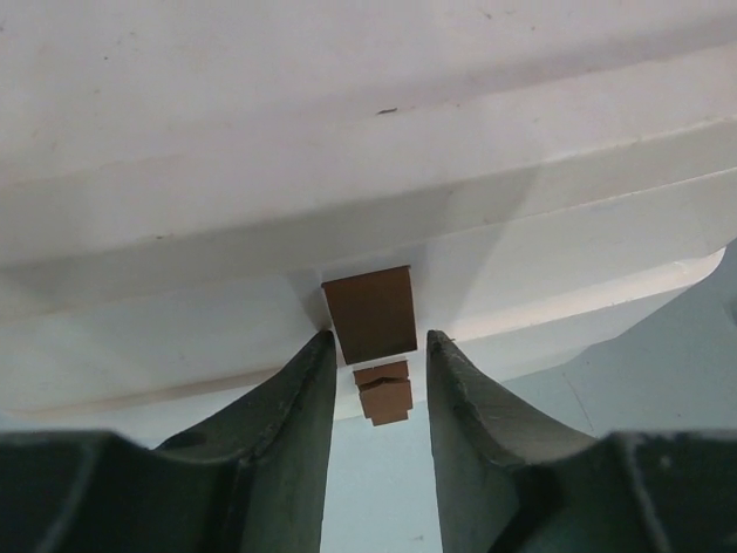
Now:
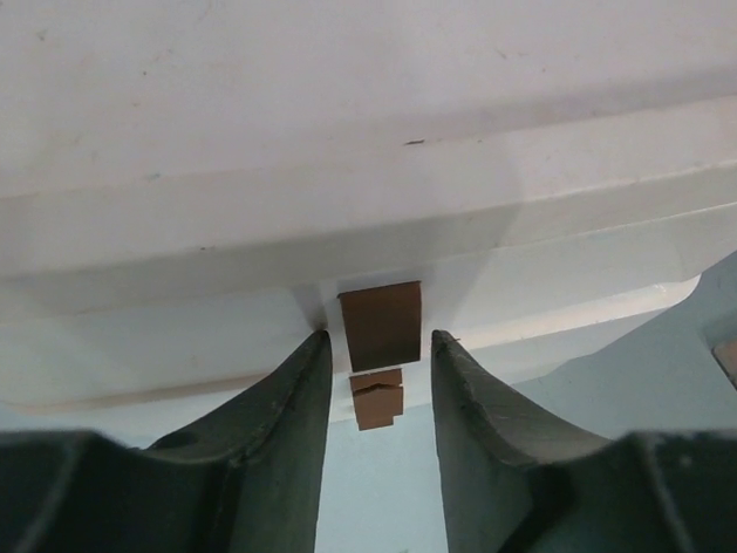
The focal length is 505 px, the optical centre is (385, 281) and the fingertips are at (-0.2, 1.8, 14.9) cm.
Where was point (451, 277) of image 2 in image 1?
[443, 259]
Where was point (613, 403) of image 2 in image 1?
[637, 387]
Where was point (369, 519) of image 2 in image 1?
[383, 513]
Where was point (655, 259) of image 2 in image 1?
[674, 231]
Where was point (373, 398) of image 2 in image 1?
[379, 393]
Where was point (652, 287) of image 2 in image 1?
[671, 264]
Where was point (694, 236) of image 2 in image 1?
[715, 202]
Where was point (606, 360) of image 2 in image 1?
[628, 343]
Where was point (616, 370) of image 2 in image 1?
[639, 352]
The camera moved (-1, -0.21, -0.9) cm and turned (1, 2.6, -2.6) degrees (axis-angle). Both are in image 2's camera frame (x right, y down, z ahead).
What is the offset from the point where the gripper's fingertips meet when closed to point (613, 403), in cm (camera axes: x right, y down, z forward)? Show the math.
Match in image 1: (637, 387)
Lens distortion: small
Corrected for the turn = (637, 387) rotated by (-1, -2.6, 2.6) degrees = (605, 405)
Parallax in x = 605 - 613 = -8 px, too small to triangulate
Depth by eye ≈ 32.4 cm
Right of the camera = (x - centre x) · depth / focal length = (613 - 385) · 32.4 / 505 = 14.6 cm
Down from the camera = (y - centre y) · depth / focal length = (403 - 281) · 32.4 / 505 = 7.8 cm
From the fingertips = (right, down, depth) - fingertips = (14.6, 7.8, 32.4) - (-0.2, 1.8, 14.9) = (14.8, 6.0, 17.5) cm
Between the fingers? no
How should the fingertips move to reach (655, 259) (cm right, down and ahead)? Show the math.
Match in image 1: (674, 231)
Lens distortion: small
Corrected for the turn = (674, 231) rotated by (-1, -2.6, 2.6) degrees = (646, 253)
Parallax in x = 646 - 655 = -9 px, too small to triangulate
Depth by eye ≈ 16.6 cm
Right of the camera = (x - centre x) · depth / focal length = (655 - 385) · 16.6 / 505 = 8.9 cm
Down from the camera = (y - centre y) · depth / focal length = (259 - 281) · 16.6 / 505 = -0.7 cm
From the fingertips = (right, down, depth) - fingertips = (8.9, -0.7, 16.6) - (-0.2, 1.8, 14.9) = (9.1, -2.5, 1.7) cm
Between the fingers? no
